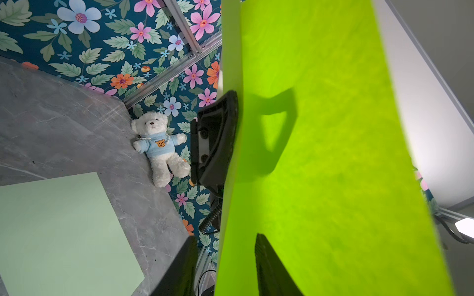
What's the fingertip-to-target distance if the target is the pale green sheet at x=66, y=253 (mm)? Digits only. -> 416
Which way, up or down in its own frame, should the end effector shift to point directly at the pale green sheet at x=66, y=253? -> down
